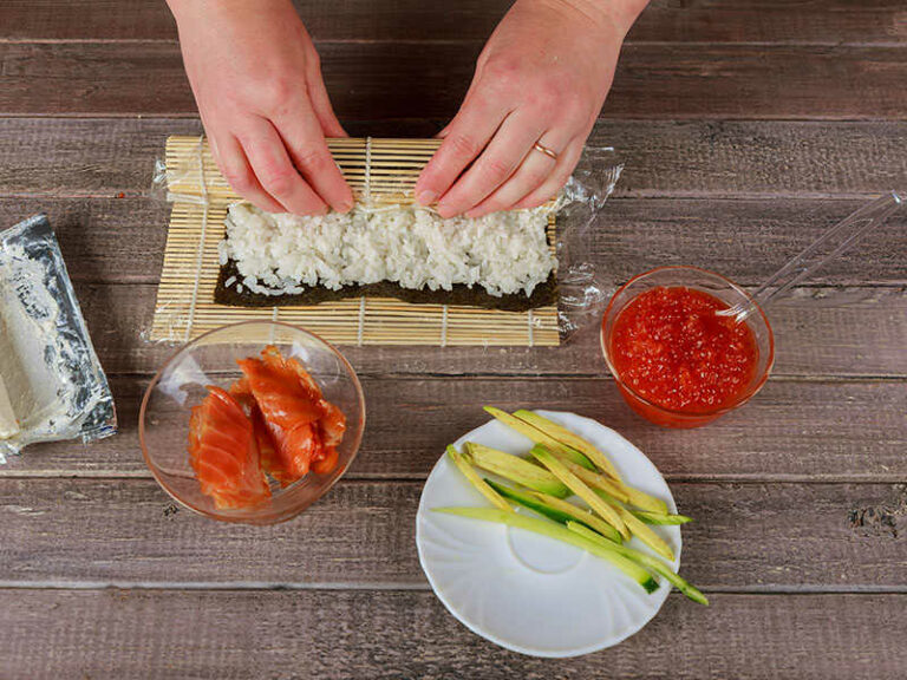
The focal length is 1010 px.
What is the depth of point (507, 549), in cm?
55.7
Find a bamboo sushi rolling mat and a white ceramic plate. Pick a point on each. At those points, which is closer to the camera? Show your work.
Bamboo sushi rolling mat: pixel (338, 316), depth ≈ 63.7 cm
White ceramic plate: pixel (534, 564), depth ≈ 55.4 cm
Depths: 55.4 < 63.7
Answer: white ceramic plate
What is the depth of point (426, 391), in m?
0.623
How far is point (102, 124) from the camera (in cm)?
70.8
